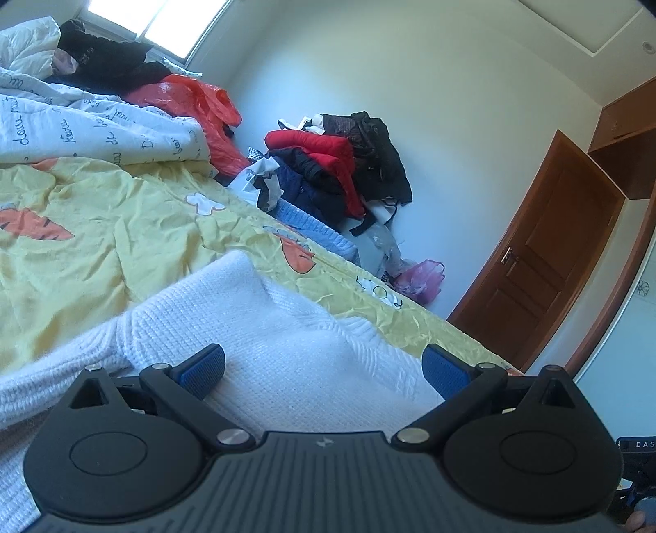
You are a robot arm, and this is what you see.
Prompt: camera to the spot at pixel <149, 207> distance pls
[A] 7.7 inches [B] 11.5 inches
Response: B

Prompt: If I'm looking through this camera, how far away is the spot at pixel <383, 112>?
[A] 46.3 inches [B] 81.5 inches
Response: B

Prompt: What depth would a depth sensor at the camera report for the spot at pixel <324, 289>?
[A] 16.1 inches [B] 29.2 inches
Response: A

